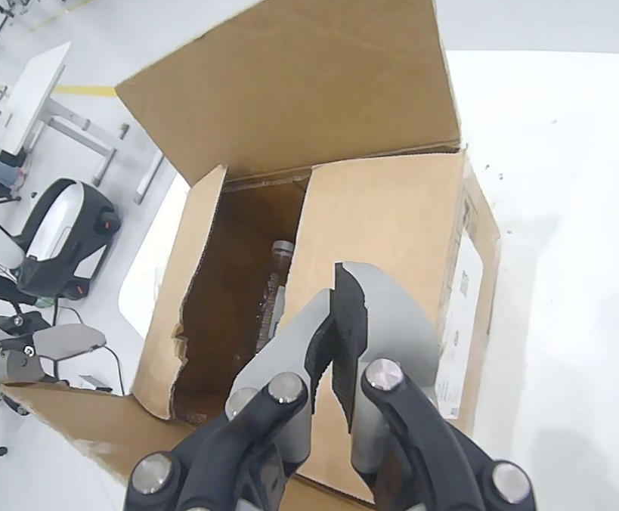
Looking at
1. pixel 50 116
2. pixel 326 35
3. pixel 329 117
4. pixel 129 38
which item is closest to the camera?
pixel 326 35

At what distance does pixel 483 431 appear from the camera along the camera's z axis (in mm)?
304

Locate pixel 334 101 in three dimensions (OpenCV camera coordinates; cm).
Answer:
(1.5, -10.3, 25.4)

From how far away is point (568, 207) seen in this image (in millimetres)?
327

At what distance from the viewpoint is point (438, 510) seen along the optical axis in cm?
5.5

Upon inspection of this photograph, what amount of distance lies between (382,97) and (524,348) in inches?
9.83

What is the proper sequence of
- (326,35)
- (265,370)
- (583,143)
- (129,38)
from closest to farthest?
1. (265,370)
2. (326,35)
3. (583,143)
4. (129,38)

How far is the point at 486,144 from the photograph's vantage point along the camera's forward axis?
0.402m

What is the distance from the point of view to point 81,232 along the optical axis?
207.4 cm

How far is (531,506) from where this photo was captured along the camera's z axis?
0.189ft

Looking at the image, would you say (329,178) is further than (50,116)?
No

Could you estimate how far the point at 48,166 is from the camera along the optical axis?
3402 mm

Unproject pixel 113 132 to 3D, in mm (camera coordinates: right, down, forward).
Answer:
(-1431, -877, 2782)

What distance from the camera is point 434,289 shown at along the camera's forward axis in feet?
0.702

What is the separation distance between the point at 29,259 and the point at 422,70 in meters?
2.426

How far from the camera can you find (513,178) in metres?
0.370

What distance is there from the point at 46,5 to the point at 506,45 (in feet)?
23.159

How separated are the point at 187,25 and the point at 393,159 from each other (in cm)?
296.9

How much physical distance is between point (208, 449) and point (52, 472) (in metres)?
2.461

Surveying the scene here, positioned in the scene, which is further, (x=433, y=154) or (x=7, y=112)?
(x=7, y=112)

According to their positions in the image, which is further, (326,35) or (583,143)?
(583,143)

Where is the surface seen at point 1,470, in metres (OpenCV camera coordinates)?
(-1.940, 1.337, 2.148)

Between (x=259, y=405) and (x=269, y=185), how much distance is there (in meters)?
0.297
